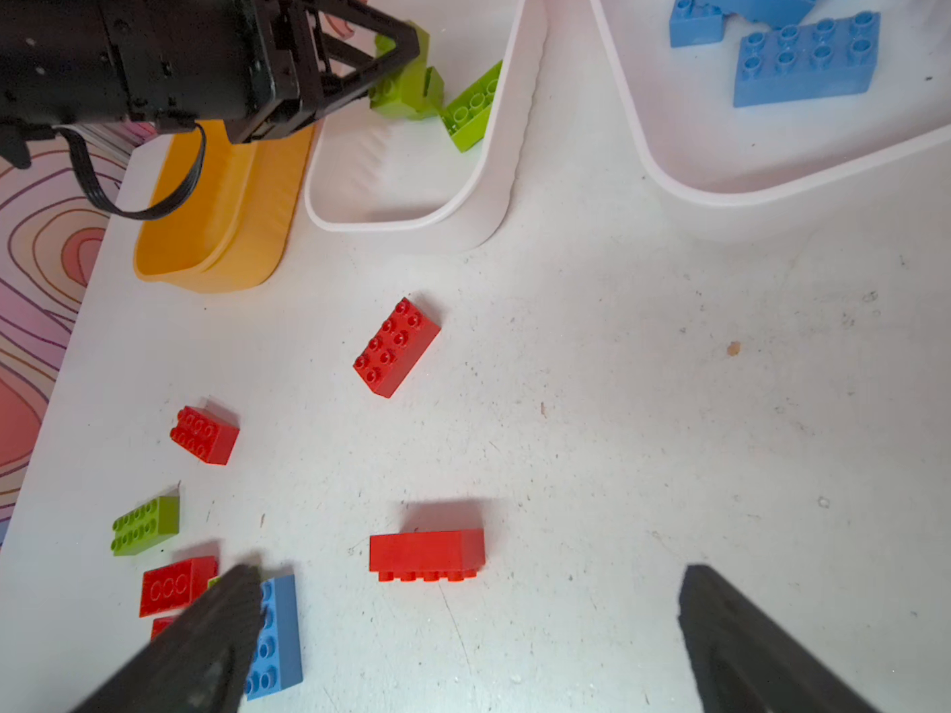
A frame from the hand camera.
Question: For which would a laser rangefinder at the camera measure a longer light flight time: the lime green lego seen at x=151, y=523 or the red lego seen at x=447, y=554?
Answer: the lime green lego

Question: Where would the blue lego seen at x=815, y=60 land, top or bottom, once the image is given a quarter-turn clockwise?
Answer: bottom

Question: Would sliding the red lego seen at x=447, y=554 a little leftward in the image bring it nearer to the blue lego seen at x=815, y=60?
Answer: no

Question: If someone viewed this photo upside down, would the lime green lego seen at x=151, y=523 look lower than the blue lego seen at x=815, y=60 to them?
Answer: no

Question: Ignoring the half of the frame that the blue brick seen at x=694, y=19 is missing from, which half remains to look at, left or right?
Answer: right

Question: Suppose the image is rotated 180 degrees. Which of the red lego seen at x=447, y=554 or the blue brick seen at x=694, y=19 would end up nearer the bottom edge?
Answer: the blue brick

